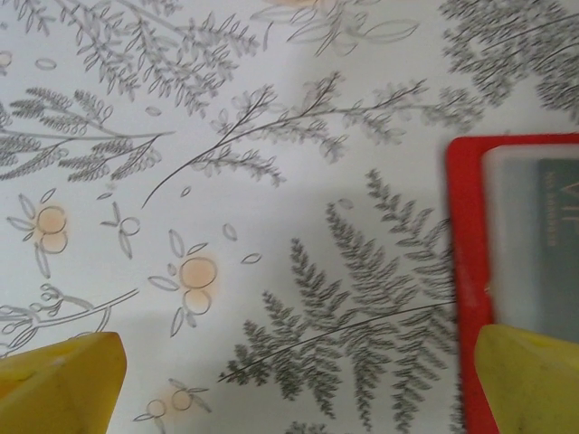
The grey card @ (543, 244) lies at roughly 4.6 inches from the camera.
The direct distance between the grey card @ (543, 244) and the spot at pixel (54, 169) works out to 6.9 inches.
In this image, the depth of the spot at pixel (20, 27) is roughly 5.4 inches.
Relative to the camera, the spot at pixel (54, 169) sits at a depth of 5.1 inches.
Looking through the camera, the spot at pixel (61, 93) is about 5.3 inches away.
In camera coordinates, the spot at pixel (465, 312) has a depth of 4.7 inches.
